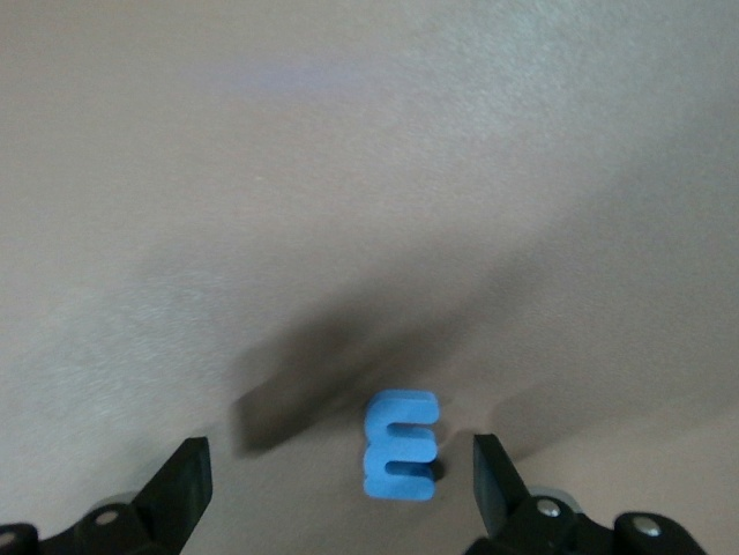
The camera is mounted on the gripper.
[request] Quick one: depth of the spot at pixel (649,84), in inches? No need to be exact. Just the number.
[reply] 5
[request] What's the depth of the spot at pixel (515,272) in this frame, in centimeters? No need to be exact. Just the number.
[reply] 14
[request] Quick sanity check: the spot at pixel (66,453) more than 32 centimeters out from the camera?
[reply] No
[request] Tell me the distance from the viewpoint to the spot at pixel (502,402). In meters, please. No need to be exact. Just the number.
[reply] 0.15
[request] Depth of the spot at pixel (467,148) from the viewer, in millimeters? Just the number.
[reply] 138
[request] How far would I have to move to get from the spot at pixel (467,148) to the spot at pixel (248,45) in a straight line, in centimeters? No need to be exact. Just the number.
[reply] 7
